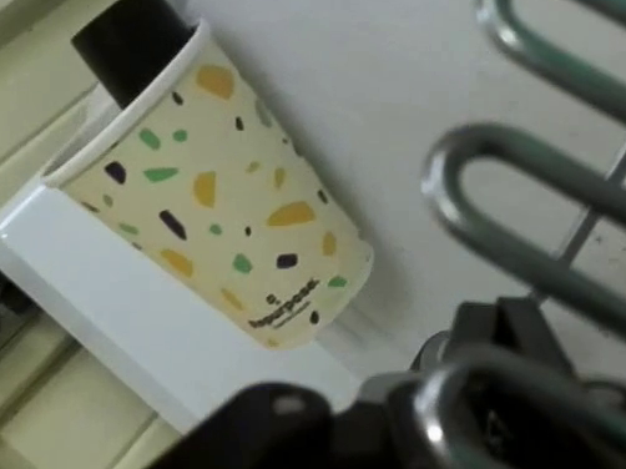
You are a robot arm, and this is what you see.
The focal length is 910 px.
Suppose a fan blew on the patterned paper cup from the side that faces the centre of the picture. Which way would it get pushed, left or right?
Left.
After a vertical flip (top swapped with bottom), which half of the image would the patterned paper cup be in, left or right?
Left.
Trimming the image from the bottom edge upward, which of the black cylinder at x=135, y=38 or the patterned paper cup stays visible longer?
The black cylinder.
